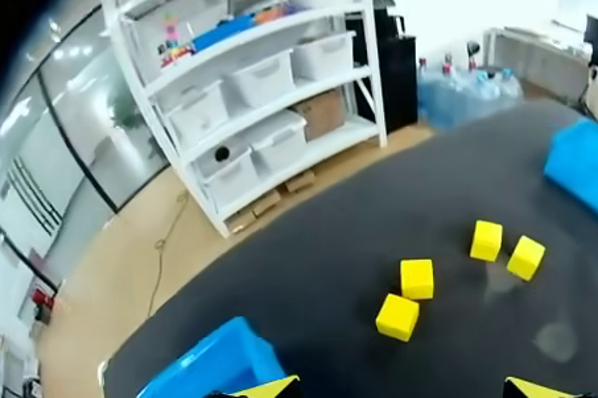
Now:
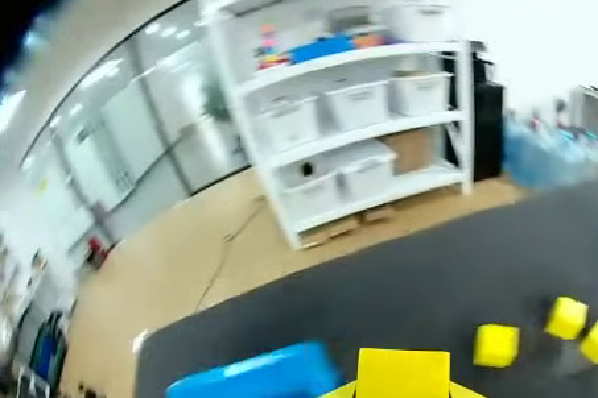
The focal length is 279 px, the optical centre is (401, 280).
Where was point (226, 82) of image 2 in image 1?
[134, 86]
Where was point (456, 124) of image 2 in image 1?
[366, 80]
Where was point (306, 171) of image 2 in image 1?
[222, 156]
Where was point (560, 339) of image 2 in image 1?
[483, 262]
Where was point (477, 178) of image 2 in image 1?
[391, 128]
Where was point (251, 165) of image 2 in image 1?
[168, 164]
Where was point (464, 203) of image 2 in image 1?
[379, 154]
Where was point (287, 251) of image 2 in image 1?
[218, 240]
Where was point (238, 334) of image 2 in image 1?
[183, 328]
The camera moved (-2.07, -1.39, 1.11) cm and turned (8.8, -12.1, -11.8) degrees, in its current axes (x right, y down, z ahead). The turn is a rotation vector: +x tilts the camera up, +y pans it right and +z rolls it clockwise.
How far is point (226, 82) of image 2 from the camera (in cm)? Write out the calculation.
In image 1: (134, 86)
Lens distortion: too large to triangulate
Depth by eye ≈ 76.4 cm
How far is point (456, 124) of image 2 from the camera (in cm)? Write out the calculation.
In image 1: (366, 80)
Lens distortion: too large to triangulate
Depth by eye ≈ 146.0 cm
